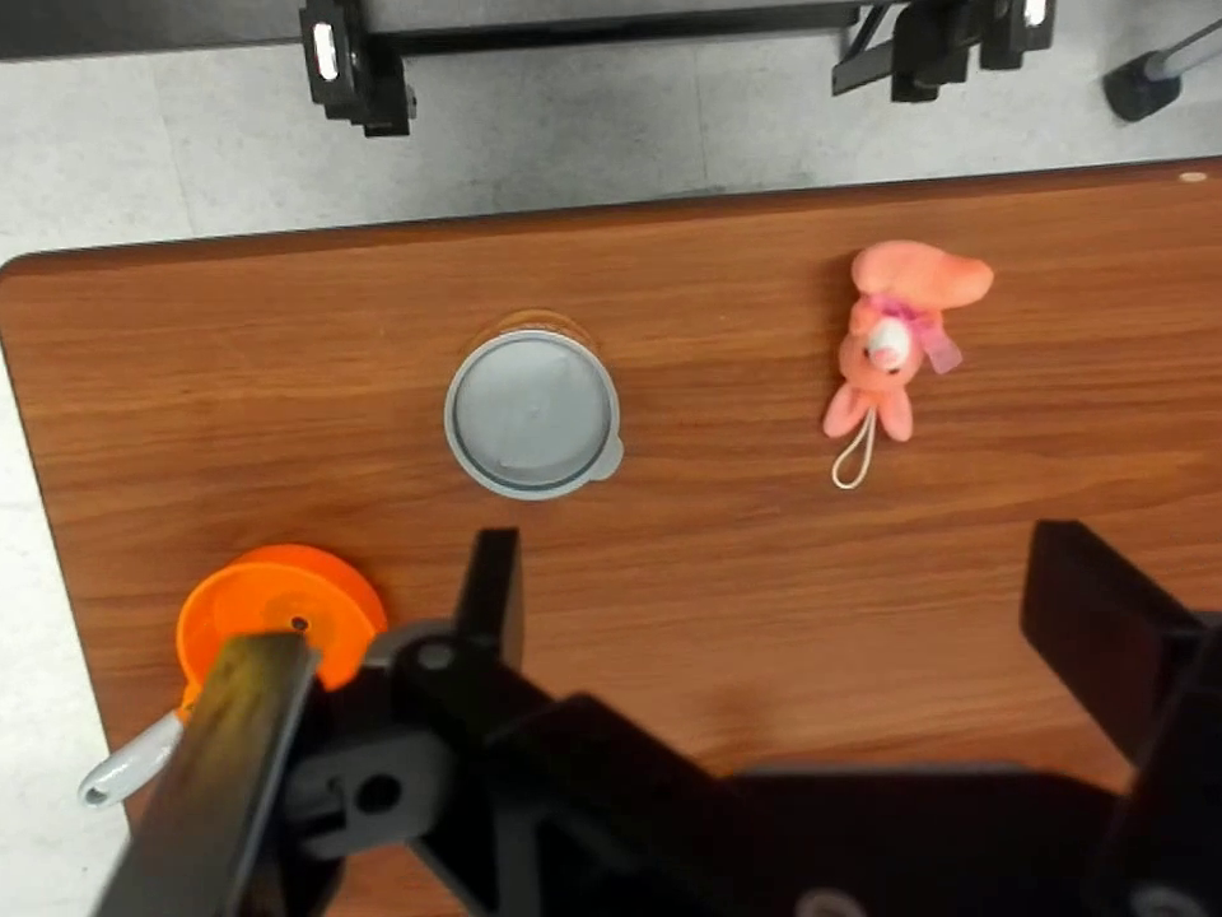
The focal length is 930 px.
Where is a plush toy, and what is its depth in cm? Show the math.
Pixel: (919, 282)
Edges: (859, 485), (930, 246)
Apparent span = √((930 − 859)² + (485 − 246)²) = 249 px
Physical span ≈ 10.7 cm
Depth = focal length × physical span ÷ apparent span = 930 × 10.7 ÷ 249 = 40.0 cm
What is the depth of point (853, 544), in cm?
43.0
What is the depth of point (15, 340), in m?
0.379
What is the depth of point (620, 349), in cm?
39.7
